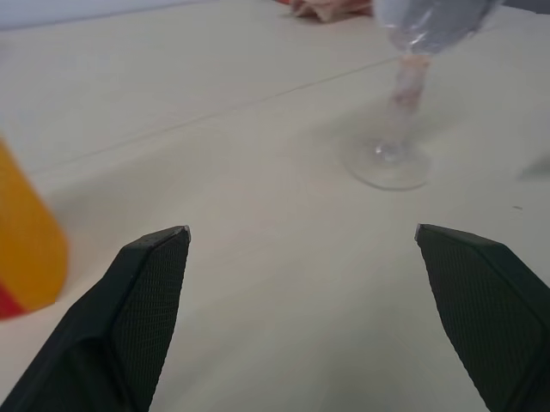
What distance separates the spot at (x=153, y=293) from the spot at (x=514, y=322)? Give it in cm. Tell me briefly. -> Best guess: 7.1 cm.
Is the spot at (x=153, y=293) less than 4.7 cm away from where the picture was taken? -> No
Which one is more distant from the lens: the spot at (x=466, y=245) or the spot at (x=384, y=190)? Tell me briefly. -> The farther one is the spot at (x=384, y=190).
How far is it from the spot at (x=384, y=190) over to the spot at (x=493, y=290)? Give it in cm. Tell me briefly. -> Around 19.2 cm.
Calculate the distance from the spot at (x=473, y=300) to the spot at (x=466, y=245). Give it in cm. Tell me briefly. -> I'd say 1.2 cm.
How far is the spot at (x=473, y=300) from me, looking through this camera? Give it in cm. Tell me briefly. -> Depth: 7.5 cm.
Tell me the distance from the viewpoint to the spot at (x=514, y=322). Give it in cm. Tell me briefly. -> About 6.3 cm from the camera.
